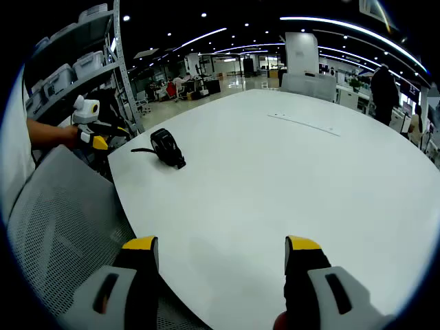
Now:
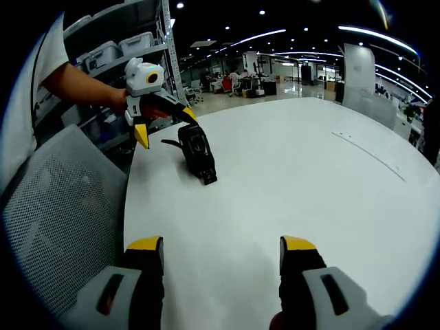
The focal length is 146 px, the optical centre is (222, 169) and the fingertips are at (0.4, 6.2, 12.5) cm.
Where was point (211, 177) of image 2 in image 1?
[182, 162]
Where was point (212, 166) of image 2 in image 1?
[180, 156]
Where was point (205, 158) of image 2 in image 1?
[175, 151]
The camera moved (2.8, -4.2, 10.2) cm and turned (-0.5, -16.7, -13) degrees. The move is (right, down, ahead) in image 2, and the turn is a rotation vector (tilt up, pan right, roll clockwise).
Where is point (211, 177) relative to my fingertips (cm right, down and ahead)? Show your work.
Same point in image 1: (182, 162)
Lens distortion: small
Corrected for the turn = (182, 162) rotated by (0.5, 16.7, 13) degrees = (228, 157)
Shift in y = 157 - 177 = -20 px
Pixels from centre = 157 - 169 = -12 px
Depth = (focal length * move down - pixels from centre * move ahead) / shift = (146 * (-4.2) - (-12) * 10.2) / (-20) = (-613.2 - (-122.4)) / (-20) = -490.8 / (-20) = 24.5 cm
Right of the camera = (x - centre x) * depth / focal length = (211 - 222) * 24.5 / 146 = -1.8 cm
Down from the camera = (y - centre y) * depth / focal length = (177 - 169) * 24.5 / 146 = 1.3 cm
From the fingertips = (right, down, depth) - fingertips = (-1.8, 1.3, 24.5) - (0.4, 6.2, 12.5) = (-2.2, -4.9, 12.0) cm
Is that point where the fingertips would close? no
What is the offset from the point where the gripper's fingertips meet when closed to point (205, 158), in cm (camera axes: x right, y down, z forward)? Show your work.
Same point in image 1: (175, 151)
Lens distortion: too large to triangulate
Depth by eye ≈ 24.7 cm
Right of the camera = (x - centre x) * depth / focal length = (205 - 222) * 24.7 / 146 = -2.9 cm
Down from the camera = (y - centre y) * depth / focal length = (158 - 169) * 24.7 / 146 = -1.9 cm
From the fingertips = (right, down, depth) - fingertips = (-2.9, -1.9, 24.7) - (0.4, 6.2, 12.5) = (-3.3, -8.1, 12.2) cm
Is that point where the fingertips would close? no
